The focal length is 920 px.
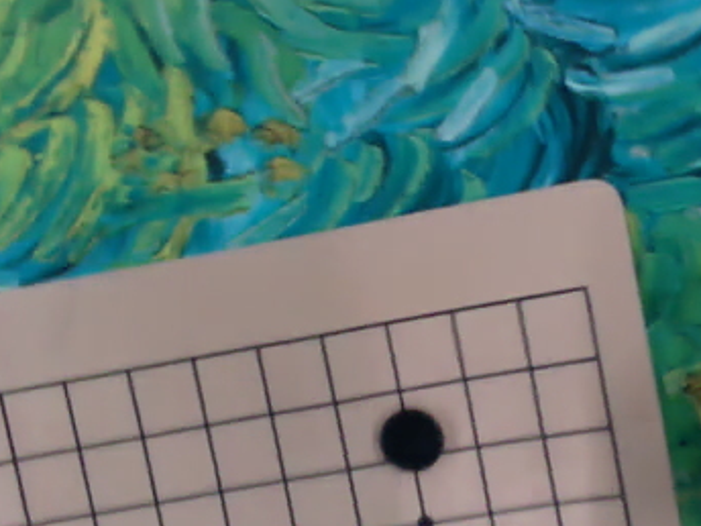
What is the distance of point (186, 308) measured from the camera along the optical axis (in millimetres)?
321

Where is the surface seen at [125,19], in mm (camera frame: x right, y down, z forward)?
(-74, -80, 319)

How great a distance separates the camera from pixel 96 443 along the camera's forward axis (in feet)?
1.07

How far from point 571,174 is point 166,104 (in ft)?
0.45

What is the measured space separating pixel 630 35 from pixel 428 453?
152 mm

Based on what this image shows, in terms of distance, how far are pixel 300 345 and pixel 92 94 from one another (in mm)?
109

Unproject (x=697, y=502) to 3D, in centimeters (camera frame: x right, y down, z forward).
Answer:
(11.5, 8.0, 29.4)

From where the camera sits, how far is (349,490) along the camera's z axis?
0.32 meters

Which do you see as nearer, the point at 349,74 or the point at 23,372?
the point at 349,74

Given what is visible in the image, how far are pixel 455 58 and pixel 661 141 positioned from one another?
72 mm

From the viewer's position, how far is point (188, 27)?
0.32 meters

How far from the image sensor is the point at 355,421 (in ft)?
1.03

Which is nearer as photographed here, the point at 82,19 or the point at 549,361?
the point at 549,361

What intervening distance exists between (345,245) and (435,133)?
0.157ft

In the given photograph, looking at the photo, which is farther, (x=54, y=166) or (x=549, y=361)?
(x=54, y=166)

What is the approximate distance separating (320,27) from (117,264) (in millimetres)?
105

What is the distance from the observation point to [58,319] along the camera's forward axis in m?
0.33

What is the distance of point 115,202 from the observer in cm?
32.3

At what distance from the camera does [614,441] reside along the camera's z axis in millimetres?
298

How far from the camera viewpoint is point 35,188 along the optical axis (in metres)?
0.33

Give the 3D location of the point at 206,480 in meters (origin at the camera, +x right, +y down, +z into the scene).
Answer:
(-0.050, 0.075, 0.322)
